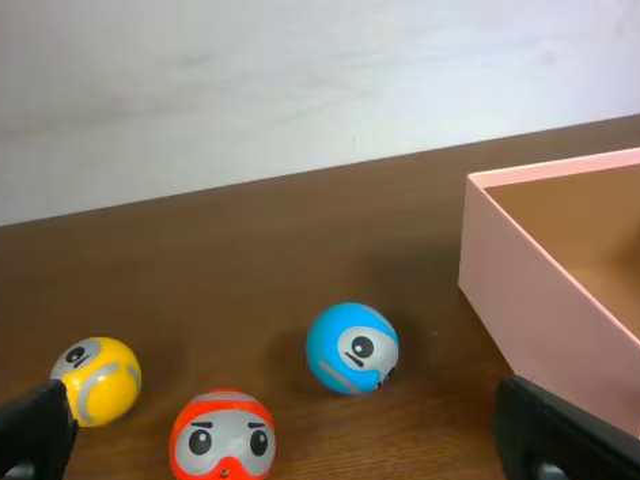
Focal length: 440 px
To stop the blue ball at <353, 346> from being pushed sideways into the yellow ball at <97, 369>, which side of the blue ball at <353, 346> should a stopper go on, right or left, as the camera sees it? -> Left
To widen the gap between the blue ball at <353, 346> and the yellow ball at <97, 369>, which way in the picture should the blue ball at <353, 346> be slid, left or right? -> Right
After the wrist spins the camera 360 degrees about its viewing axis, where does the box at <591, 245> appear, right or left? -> Right
